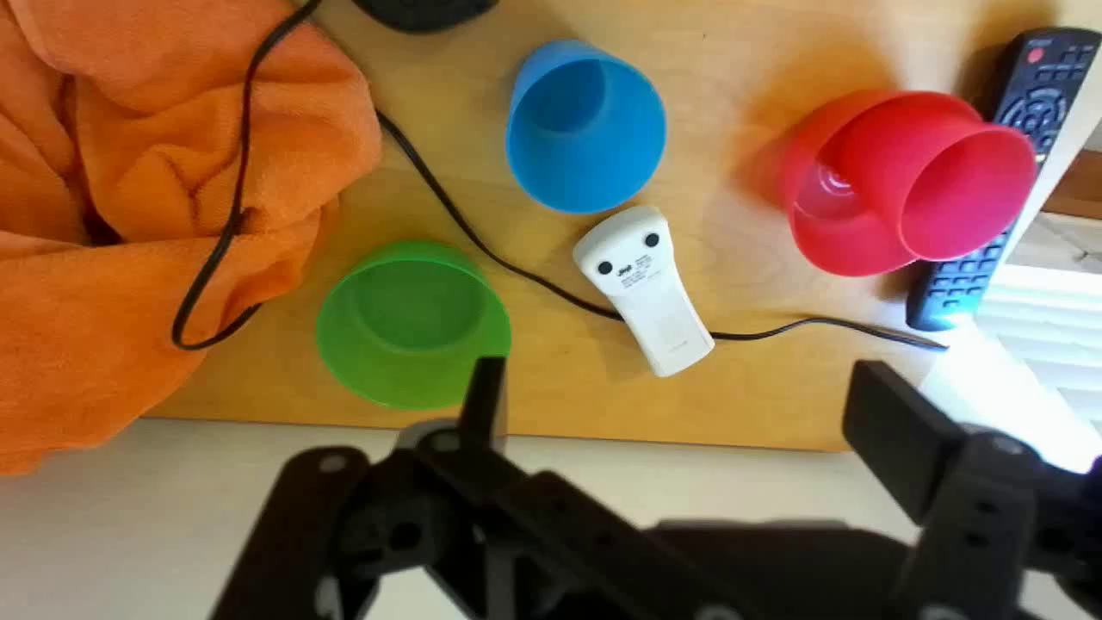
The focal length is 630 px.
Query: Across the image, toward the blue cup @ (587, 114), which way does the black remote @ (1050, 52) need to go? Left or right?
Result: left
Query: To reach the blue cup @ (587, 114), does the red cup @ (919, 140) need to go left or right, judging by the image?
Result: left
